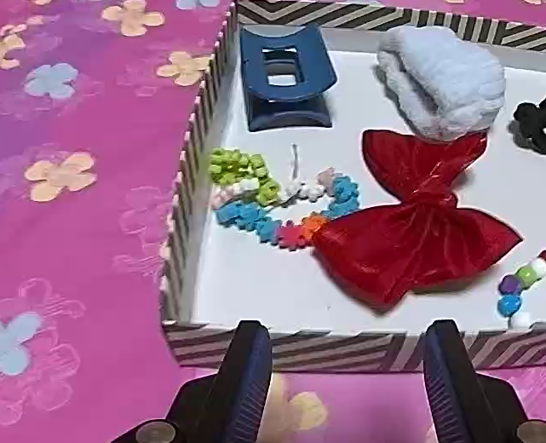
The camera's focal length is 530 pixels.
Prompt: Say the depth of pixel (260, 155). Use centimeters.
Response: 24.5 cm

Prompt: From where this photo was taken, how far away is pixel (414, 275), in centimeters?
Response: 20.5 cm

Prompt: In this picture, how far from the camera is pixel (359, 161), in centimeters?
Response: 26.8 cm

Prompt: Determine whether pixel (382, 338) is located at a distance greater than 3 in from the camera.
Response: yes

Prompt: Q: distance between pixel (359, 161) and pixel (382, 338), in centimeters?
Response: 12.3 cm

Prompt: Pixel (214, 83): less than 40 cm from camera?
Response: yes

